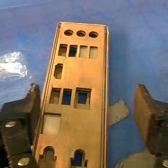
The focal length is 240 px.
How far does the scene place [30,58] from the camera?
0.828 feet

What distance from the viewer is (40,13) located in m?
0.296

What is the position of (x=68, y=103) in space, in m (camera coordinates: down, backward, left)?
(0.017, -0.207, 0.013)

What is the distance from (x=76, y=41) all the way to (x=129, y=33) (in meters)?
0.070

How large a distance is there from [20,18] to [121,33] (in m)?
0.120

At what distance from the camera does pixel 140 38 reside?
27.4 centimetres

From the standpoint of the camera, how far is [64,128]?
188 millimetres

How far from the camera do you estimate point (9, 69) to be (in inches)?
9.60

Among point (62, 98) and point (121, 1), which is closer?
point (62, 98)

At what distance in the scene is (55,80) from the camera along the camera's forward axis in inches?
8.49

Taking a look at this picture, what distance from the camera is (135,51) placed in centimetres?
26.3

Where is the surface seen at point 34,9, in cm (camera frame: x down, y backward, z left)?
(-9.3, -30.1, 6.2)

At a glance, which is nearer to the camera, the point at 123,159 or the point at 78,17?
the point at 123,159

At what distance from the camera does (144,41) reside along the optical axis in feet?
0.893

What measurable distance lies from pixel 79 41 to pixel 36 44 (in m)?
0.053

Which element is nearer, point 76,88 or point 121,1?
point 76,88

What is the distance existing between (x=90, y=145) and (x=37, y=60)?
113 mm

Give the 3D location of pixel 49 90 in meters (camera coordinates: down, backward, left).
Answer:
(0.006, -0.208, 0.030)

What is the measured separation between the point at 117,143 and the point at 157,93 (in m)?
0.066

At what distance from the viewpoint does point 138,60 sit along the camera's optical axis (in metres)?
0.255

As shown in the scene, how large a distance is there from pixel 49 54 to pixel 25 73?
3.4 cm
